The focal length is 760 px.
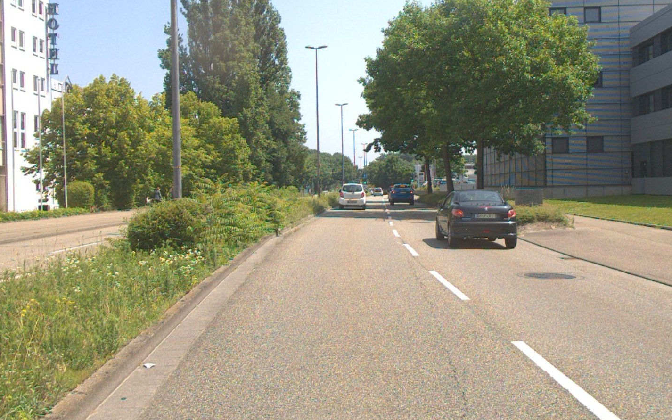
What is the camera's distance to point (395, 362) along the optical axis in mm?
6790

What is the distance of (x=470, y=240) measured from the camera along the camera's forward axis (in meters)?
17.7

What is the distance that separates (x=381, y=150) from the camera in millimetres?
77294

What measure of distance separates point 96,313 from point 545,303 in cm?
584

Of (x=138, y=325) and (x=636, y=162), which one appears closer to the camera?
(x=138, y=325)

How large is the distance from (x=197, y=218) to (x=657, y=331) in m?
7.86

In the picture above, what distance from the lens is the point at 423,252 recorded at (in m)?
17.4

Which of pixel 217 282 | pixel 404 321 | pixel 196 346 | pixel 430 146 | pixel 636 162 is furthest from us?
pixel 636 162

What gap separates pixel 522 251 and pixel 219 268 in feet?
27.0

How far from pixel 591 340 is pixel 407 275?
554 centimetres

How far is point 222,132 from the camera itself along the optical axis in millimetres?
76301

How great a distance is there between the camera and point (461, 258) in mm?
16187

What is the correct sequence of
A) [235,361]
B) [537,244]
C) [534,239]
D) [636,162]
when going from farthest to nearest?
[636,162]
[534,239]
[537,244]
[235,361]

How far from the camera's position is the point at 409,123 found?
164ft

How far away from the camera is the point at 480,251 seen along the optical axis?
58.7 ft

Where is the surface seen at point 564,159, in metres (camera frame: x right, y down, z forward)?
(16.34, -3.43, 54.19)

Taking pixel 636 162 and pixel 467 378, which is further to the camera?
pixel 636 162

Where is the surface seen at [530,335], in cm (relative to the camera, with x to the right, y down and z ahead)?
(200, 123, 785)

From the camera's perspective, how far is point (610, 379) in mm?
6180

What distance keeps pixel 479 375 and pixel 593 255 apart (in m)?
10.9

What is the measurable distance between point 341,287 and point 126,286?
11.8 feet

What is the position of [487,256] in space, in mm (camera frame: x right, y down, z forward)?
(3267, 958, 16466)
